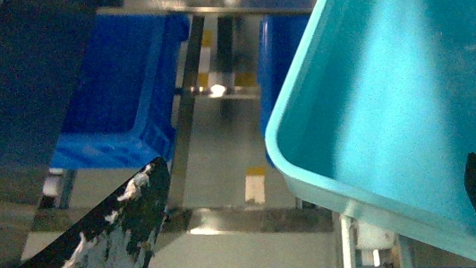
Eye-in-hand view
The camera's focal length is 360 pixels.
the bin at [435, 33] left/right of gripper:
right
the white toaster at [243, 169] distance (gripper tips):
no white toaster visible
